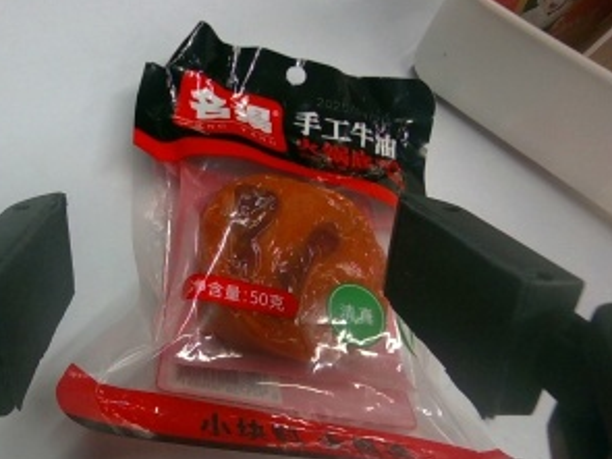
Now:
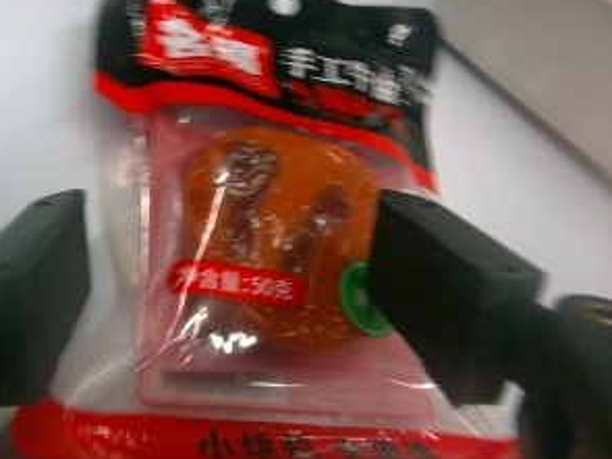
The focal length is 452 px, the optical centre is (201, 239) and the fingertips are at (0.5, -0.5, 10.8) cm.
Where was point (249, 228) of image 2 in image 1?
[251, 253]
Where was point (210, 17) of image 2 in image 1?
[233, 87]
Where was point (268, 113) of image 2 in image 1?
[278, 164]
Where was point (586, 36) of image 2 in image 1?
[554, 87]
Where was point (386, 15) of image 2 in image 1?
[386, 85]
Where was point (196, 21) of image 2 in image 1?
[221, 91]
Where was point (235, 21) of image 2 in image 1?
[250, 89]
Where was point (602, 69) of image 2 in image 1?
[572, 113]
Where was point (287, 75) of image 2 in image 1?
[299, 134]
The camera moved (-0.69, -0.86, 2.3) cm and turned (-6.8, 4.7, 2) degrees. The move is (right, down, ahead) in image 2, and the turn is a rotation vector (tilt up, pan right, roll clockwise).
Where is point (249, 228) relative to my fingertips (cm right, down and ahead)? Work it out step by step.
In image 1: (251, 253)
Lens distortion: small
Without the rotation = (251, 253) rotated by (6.8, -4.7, -2) degrees = (213, 198)
Disparity in x = 213 - 249 = -36 px
Pixels from centre = 213 - 201 = 12 px
Depth = (focal length × move right - pixels from centre × move ahead) / disparity = (452 × (-0.69) - 12 × 2.3) / (-36) = (-311.88 - 27.6) / (-36) = -339.48 / (-36) = 9.4 cm
Right of the camera = (x - centre x) × depth / focal length = (249 - 201) × 9.4 / 452 = 1.0 cm
Down from the camera = (y - centre y) × depth / focal length = (228 - 239) × 9.4 / 452 = -0.2 cm
Offset = (right, down, depth) - fingertips = (1.0, -0.2, 9.4) - (0.5, -0.5, 10.8) = (0.5, 0.3, -1.4) cm
Between the fingers? yes
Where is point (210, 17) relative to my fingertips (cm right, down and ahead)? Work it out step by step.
In image 1: (233, 87)
Lens distortion: small
Without the rotation = (233, 87) rotated by (6.8, -4.7, -2) degrees = (190, 24)
Disparity in x = 190 - 210 = -20 px
Pixels from centre = 190 - 201 = -11 px
Depth = (focal length × move right - pixels from centre × move ahead) / disparity = (452 × (-0.69) - (-11) × 2.3) / (-20) = (-311.88 - (-25.3)) / (-20) = -286.58 / (-20) = 14.3 cm
Right of the camera = (x - centre x) × depth / focal length = (210 - 201) × 14.3 / 452 = 0.3 cm
Down from the camera = (y - centre y) × depth / focal length = (17 - 239) × 14.3 / 452 = -7.0 cm
Offset = (right, down, depth) - fingertips = (0.3, -7.0, 14.3) - (0.5, -0.5, 10.8) = (-0.2, -6.5, 3.5) cm
Between the fingers? no
